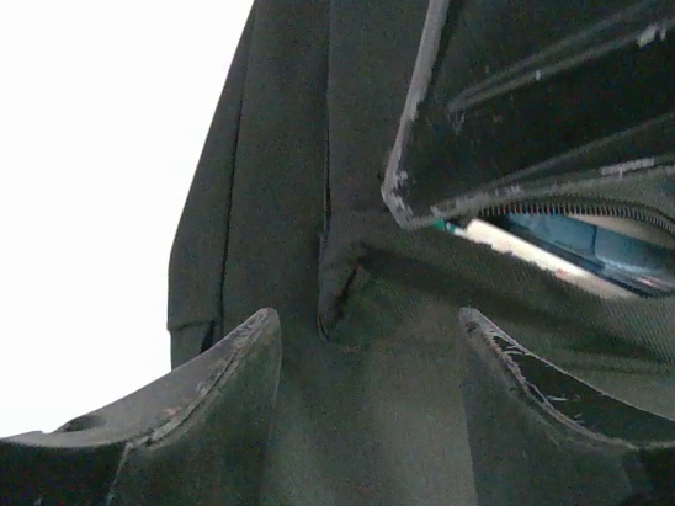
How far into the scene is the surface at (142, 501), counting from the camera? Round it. 6 cm
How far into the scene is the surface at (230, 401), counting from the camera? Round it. 10 cm
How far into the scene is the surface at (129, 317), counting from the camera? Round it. 28 cm
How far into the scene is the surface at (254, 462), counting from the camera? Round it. 12 cm
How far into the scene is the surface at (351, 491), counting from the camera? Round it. 18 cm
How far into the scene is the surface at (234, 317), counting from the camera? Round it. 19 cm
